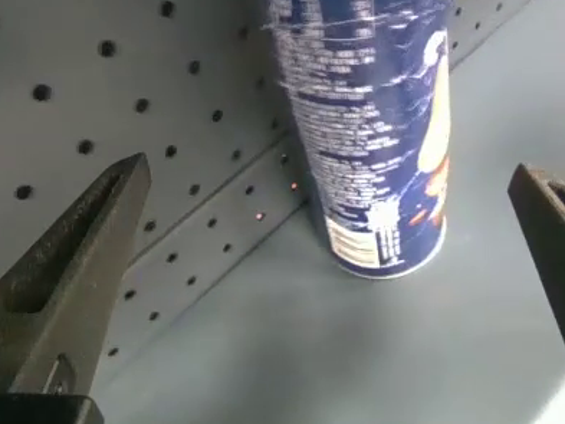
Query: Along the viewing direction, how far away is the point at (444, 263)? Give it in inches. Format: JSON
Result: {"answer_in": 9.6}
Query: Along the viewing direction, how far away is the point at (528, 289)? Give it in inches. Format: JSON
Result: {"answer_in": 9.0}
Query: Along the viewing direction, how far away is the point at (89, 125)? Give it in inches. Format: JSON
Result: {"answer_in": 6.4}
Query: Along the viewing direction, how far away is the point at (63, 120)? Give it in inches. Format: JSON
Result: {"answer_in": 6.1}
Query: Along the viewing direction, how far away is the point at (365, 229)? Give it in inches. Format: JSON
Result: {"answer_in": 8.2}
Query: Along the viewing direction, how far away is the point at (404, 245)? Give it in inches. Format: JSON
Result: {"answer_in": 8.6}
